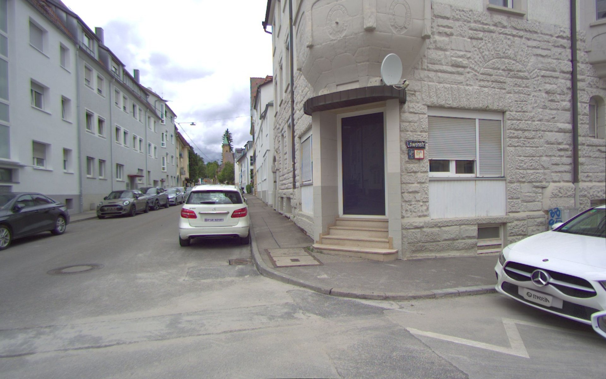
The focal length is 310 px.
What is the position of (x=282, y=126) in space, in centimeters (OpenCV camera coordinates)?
(-98, -270, 1329)

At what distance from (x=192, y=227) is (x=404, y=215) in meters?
4.87

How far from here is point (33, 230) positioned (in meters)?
9.21

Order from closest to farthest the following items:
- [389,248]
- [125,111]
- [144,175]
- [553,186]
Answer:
[389,248] < [553,186] < [125,111] < [144,175]

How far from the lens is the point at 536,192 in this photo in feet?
25.6

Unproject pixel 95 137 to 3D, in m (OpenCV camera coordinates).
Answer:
(-14.54, -3.62, 21.51)

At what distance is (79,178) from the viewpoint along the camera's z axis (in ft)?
63.2

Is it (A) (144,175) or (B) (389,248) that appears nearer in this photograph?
(B) (389,248)

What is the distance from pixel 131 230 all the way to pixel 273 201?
278 inches

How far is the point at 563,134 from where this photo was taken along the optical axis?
803 cm

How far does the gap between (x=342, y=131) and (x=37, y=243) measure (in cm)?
880

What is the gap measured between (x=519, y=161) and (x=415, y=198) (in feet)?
10.3

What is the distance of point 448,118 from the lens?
7.04 meters

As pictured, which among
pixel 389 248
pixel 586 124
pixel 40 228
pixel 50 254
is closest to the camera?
pixel 389 248

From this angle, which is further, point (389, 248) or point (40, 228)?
point (40, 228)

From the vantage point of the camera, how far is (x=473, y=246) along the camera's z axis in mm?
7114

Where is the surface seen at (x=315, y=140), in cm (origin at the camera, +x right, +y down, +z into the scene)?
(22, -112, 709)

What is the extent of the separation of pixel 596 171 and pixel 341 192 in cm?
716

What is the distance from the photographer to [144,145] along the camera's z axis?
32.4m

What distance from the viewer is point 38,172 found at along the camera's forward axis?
595 inches

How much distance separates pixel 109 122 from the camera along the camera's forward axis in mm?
23835

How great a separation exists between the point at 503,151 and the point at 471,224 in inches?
77.5

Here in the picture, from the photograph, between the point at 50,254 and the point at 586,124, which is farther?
the point at 586,124
